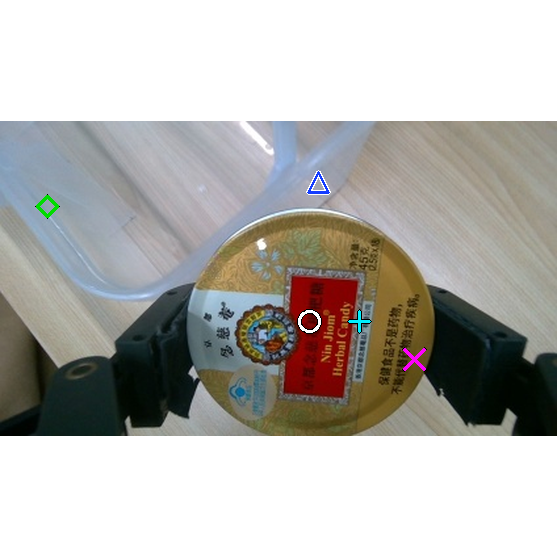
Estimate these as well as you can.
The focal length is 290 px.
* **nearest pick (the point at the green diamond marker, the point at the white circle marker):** The point at the white circle marker
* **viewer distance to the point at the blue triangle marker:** 23 cm
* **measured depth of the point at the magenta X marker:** 7 cm
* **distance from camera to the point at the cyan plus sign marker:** 7 cm
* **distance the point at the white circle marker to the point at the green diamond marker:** 26 cm
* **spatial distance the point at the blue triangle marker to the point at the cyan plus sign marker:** 18 cm
